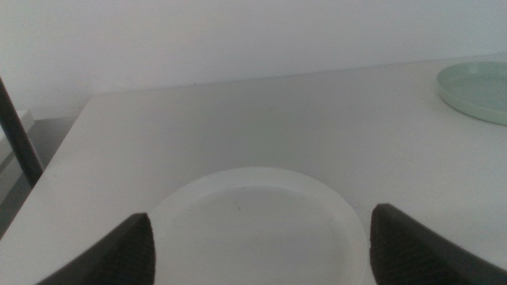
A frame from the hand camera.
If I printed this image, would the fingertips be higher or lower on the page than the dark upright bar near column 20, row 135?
Lower
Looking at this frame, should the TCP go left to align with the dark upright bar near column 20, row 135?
Yep
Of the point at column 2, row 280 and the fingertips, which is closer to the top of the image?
The fingertips
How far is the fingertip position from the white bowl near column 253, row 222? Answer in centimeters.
20.9cm
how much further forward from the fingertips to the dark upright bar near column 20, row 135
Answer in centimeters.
27.8cm
